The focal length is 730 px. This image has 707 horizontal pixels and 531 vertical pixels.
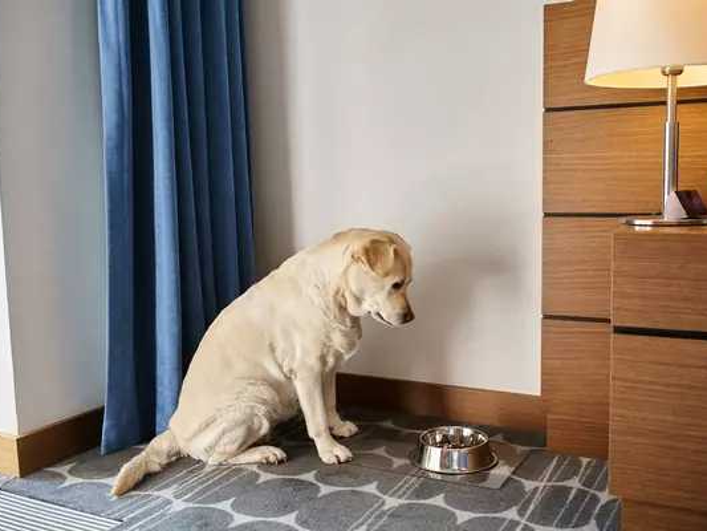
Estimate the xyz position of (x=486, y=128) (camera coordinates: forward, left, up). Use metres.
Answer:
(2.56, -0.46, 0.48)

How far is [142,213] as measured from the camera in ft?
8.68

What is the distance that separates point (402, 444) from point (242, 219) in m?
1.10

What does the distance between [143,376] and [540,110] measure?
5.55ft

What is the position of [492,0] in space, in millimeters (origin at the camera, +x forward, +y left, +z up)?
(2502, -477, 907)

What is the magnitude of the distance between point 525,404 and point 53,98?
192cm

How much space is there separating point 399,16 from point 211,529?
186cm

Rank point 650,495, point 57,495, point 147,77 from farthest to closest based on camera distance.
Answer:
point 147,77
point 57,495
point 650,495

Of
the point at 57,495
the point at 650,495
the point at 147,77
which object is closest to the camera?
the point at 650,495

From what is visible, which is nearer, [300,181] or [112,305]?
[112,305]

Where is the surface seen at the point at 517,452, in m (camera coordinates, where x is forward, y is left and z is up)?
(2.39, -0.54, -0.61)

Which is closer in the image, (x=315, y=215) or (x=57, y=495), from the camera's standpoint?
(x=57, y=495)

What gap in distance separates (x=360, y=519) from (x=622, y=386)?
77 centimetres

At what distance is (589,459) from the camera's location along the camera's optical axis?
2.32 metres

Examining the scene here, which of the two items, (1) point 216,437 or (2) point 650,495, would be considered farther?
(1) point 216,437

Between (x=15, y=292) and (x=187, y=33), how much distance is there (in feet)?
3.67

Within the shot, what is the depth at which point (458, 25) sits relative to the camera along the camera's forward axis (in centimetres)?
257

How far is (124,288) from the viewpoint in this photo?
2.50 metres

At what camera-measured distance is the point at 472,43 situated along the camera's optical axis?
255cm

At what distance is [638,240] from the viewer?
162cm

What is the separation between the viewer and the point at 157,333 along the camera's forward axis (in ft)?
8.56

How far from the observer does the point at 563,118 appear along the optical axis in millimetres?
2257

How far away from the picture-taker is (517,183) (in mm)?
2521
